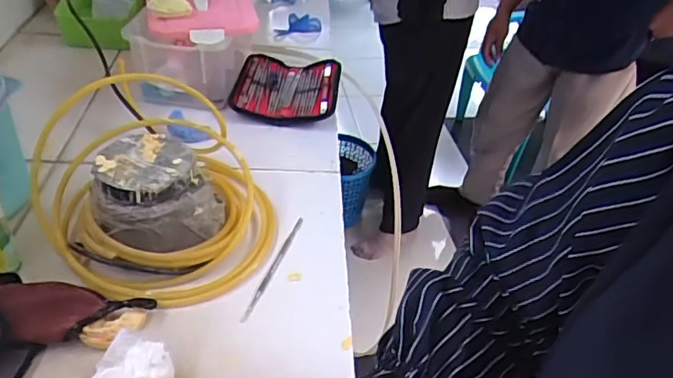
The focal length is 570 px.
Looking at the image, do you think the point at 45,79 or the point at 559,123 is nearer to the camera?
the point at 45,79

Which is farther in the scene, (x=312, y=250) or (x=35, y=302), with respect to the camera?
(x=312, y=250)

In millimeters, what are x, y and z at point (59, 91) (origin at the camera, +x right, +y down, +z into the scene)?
(-452, -160, 924)

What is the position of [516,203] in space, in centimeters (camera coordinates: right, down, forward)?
(12.5, 1.0, 39.1)

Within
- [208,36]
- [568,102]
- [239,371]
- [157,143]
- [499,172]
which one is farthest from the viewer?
[499,172]

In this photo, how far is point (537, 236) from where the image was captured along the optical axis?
0.356 meters

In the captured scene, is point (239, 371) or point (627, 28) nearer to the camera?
point (239, 371)

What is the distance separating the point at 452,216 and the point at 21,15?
1.425 metres

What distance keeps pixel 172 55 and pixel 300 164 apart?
25.5 centimetres

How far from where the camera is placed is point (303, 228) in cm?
71.8

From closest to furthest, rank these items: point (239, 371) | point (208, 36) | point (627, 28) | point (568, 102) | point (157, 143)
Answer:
point (239, 371)
point (157, 143)
point (208, 36)
point (627, 28)
point (568, 102)

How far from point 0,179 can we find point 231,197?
0.899ft

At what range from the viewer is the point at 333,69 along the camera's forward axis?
3.188ft

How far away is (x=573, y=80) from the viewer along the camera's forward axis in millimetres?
1431

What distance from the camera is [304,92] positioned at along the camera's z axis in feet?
3.116

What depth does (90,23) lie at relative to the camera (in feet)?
3.184

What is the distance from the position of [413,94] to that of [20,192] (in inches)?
44.52

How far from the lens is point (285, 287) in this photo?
0.640 m

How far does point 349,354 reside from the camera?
0.580m

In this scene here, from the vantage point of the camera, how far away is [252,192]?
73.9 cm

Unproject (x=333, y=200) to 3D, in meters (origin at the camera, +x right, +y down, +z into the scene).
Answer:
(-0.004, 0.016, 0.766)

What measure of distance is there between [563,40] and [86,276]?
1.130 metres

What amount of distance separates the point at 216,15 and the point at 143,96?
17.7 cm
